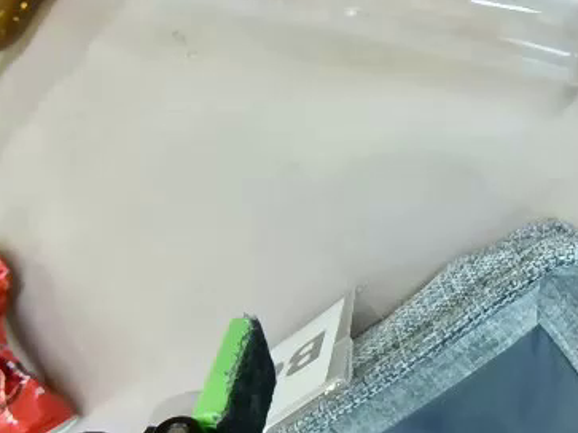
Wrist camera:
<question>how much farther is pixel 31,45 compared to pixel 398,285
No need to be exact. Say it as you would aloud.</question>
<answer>Seven centimetres</answer>
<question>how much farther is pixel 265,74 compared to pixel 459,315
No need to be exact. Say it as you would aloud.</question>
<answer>Ten centimetres</answer>
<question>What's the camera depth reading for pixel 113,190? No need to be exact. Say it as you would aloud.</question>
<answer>Twenty-nine centimetres</answer>
